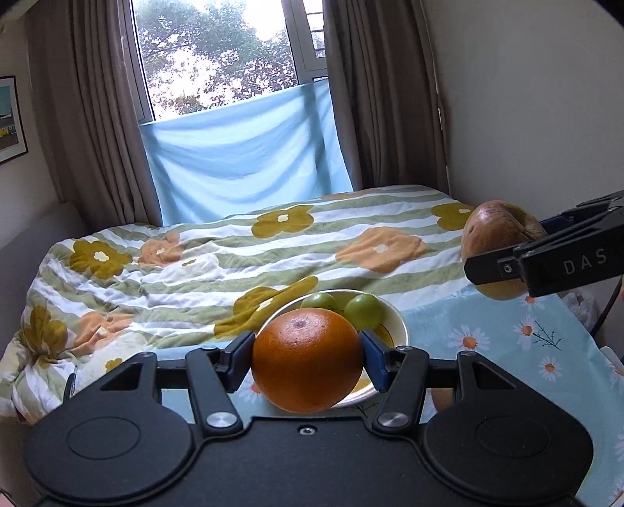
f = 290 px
Question: What's the minimum gripper opening that fits around the orange?
Answer: 0.051 m.

Question: I'd like the distance from the camera to the orange.
Answer: 0.116 m.

